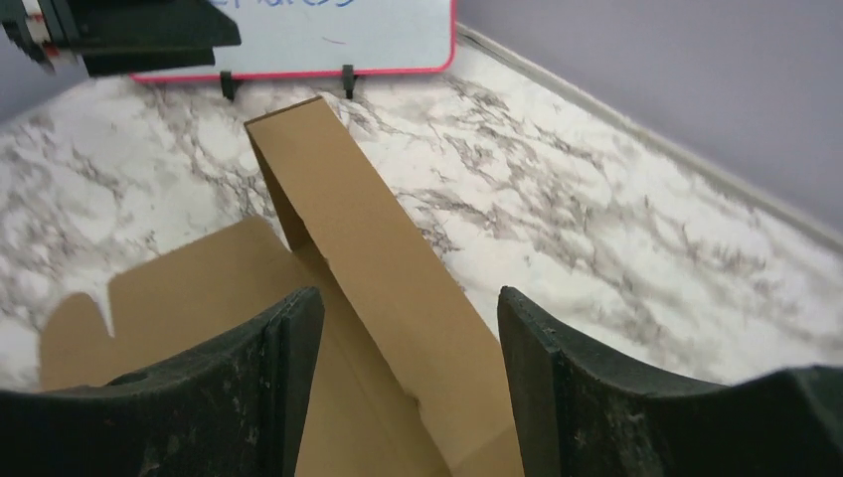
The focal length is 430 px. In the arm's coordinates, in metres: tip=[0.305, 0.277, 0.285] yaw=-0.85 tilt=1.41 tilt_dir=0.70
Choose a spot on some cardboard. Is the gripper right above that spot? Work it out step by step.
Cardboard: pixel (408, 390)
Spot straight below the gripper: (394, 361)
Error right in the image ≈ 0.007 m
Error up in the image ≈ -0.014 m
Image right, in the arm's axes = (cos(yaw), sin(yaw)) = (cos(-0.85), sin(-0.85)) = (0.660, -0.751)
Image up, in the arm's axes = (-sin(yaw), cos(yaw)) = (0.751, 0.660)
Move = error right · image right + error up · image up = 0.007 · (0.660, -0.751) + (-0.014) · (0.751, 0.660) = (-0.006, -0.014) m
Target = tip + move = (0.305, 0.277) + (-0.006, -0.014) = (0.299, 0.263) m
Length of the move = √((-0.006)² + (-0.014)²) = 0.015 m
Lined up (within 0.02 m)? 0.015 < 0.02, so yes
